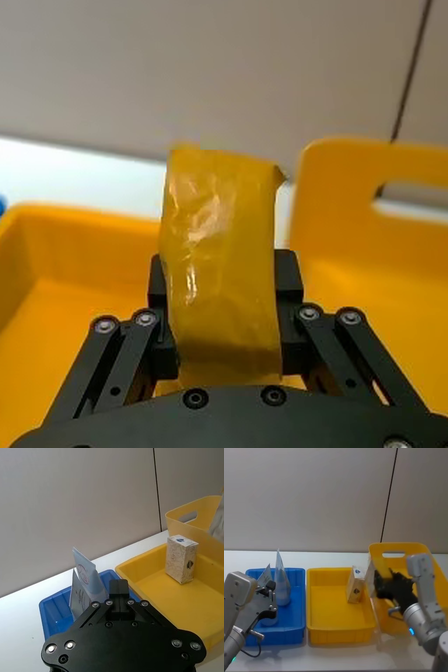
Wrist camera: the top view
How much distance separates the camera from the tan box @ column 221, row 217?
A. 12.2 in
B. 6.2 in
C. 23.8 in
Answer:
B.
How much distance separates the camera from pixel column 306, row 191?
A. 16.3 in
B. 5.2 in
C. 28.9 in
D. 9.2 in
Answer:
A.
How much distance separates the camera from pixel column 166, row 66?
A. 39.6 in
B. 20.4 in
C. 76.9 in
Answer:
B.
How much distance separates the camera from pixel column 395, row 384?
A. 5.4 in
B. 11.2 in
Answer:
A.
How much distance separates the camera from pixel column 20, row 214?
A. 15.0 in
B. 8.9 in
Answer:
A.
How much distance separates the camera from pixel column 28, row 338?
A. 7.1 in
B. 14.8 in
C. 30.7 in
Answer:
B.
